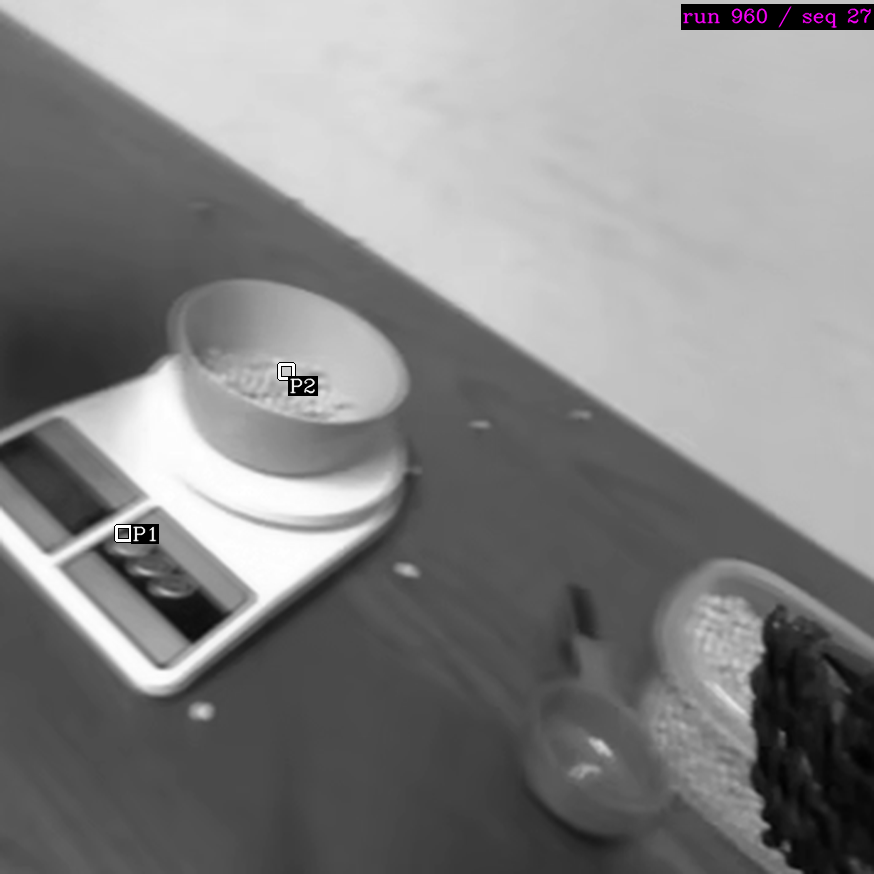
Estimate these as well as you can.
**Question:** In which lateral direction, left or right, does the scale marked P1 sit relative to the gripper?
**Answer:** left

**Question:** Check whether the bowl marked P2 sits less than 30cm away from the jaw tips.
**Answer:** no

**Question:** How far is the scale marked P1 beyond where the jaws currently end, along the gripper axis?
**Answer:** 23.5cm

